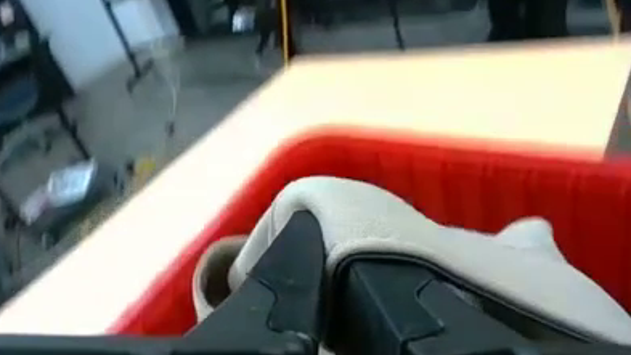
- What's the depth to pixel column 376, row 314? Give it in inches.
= 2.8
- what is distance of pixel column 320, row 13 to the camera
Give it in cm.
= 220.4
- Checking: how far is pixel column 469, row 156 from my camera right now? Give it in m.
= 0.435
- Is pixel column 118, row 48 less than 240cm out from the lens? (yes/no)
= No
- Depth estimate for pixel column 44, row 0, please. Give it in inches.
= 145.8
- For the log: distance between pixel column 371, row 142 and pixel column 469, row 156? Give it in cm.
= 8.7
